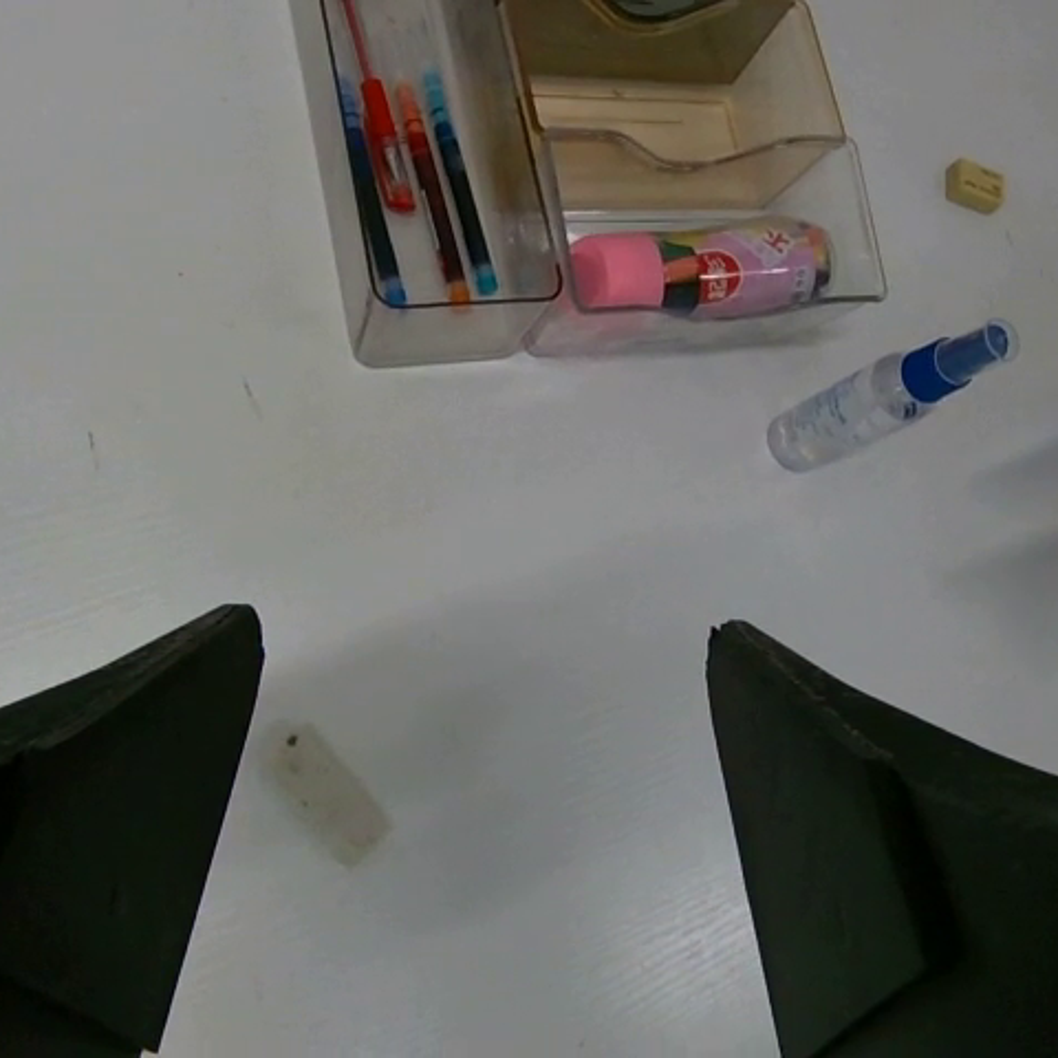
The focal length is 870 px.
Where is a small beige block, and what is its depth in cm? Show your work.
Pixel: (977, 188)
Edges: (946, 174), (1004, 199)
Span in pixels = √((1004 - 946)² + (199 - 174)²) = 63 px
Physical span ≈ 3.9 cm
Distance from the camera = focal length · physical span / span in pixels = 870 · 3.9 / 63 = 53.9 cm
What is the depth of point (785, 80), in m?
0.430
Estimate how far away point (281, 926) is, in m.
0.320
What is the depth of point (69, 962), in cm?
8.9
